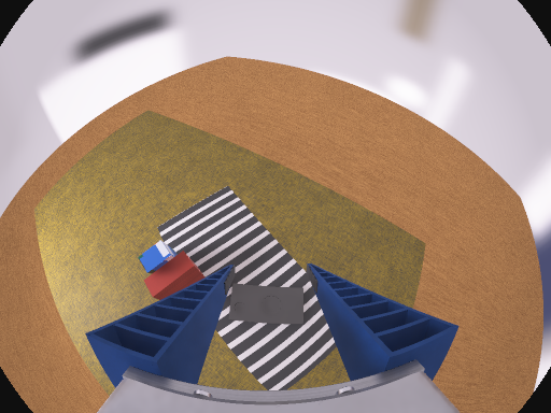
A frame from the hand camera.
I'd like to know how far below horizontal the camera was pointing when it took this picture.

54°

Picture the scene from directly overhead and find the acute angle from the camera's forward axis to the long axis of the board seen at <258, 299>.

88°

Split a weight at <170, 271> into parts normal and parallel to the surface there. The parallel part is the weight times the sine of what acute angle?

0°

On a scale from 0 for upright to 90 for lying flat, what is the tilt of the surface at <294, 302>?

90°

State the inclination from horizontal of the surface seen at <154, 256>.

18°

